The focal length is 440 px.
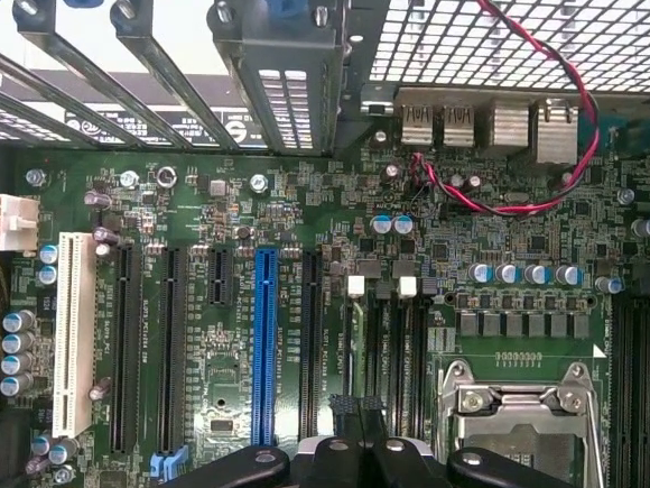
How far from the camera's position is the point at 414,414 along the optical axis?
0.651 feet

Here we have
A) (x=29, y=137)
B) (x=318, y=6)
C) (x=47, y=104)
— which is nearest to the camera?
(x=318, y=6)

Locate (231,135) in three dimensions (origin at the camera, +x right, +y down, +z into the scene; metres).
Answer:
(-0.037, -0.043, 0.175)

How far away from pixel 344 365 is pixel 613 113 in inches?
6.29

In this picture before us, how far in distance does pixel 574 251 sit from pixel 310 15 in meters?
0.17

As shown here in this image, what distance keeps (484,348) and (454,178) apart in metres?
0.08

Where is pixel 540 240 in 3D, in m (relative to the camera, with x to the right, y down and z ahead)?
(0.100, -0.002, 0.202)

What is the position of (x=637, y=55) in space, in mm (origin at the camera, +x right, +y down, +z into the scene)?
(100, -60, 138)

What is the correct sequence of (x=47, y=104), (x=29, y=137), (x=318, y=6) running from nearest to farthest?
(x=318, y=6)
(x=47, y=104)
(x=29, y=137)

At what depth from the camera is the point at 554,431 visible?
19.3 cm

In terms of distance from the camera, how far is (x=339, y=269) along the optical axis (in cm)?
20.1

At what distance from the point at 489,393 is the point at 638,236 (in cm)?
10.3

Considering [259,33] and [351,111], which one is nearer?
[259,33]

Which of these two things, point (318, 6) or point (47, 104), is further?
point (47, 104)

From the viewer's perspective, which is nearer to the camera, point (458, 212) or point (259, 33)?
point (259, 33)

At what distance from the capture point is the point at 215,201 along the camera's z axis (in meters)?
0.20

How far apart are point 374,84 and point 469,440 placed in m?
0.16

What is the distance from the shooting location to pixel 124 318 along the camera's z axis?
0.19 m

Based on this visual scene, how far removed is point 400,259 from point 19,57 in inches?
6.01

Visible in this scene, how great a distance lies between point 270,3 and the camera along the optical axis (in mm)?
87

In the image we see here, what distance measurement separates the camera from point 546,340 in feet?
0.66

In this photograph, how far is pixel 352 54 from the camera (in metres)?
0.14

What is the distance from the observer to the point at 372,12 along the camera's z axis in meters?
0.12
